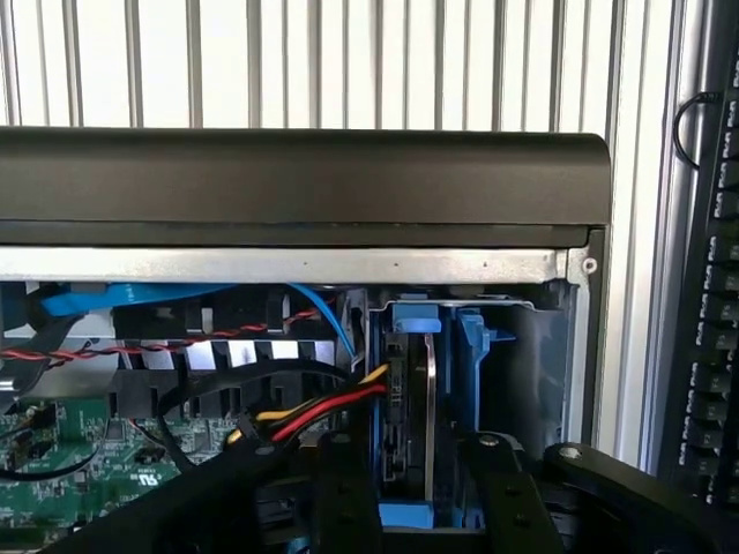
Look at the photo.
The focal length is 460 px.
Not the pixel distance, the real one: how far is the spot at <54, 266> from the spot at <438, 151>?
12.5 cm.
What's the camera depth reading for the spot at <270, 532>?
9.7 cm.
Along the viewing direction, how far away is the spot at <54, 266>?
14.1 cm.
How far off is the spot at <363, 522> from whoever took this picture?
7.5 cm.
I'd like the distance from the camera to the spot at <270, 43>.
30.2 cm.
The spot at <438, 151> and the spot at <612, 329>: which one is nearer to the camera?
The spot at <438, 151>.
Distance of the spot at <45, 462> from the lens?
30.3 cm.
